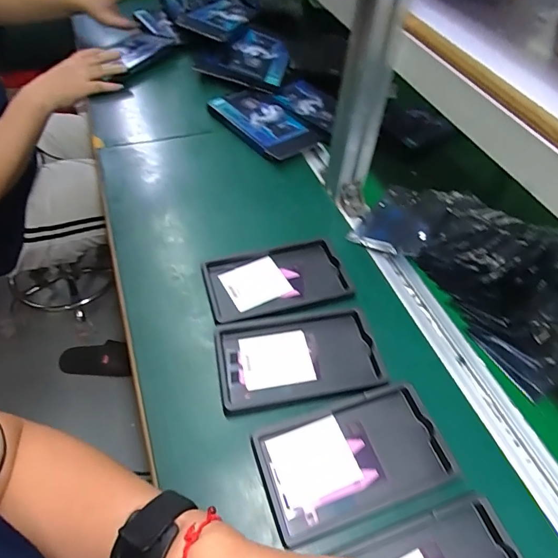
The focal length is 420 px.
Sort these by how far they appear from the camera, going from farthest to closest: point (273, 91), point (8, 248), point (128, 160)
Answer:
1. point (8, 248)
2. point (273, 91)
3. point (128, 160)

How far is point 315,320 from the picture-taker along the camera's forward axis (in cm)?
44.7

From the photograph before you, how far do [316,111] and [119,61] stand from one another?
1.173 ft

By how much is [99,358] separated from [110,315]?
11.9 cm

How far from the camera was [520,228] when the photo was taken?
506 millimetres

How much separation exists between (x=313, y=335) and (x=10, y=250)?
70.3 cm

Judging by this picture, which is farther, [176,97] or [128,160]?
[176,97]

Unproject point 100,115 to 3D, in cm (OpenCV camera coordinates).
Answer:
(-29.0, -26.5, 67.9)

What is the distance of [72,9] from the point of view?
0.77 m

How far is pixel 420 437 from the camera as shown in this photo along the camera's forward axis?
1.221ft

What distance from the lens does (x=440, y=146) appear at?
0.62 meters

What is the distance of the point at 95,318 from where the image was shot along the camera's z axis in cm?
116.1

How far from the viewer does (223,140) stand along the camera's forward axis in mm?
667

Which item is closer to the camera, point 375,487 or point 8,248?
point 375,487

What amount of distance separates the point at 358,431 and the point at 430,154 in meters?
0.45

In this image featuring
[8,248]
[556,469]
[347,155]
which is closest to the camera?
[556,469]

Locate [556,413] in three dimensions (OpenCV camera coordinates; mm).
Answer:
(302, 147, 456)

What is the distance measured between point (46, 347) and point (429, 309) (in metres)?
1.07

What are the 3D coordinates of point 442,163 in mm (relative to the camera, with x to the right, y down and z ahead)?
(247, -175, 633)

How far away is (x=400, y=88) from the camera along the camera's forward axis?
0.73 meters

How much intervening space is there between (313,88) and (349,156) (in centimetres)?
28.5

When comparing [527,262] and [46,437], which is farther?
[527,262]

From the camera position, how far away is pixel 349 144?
516 millimetres
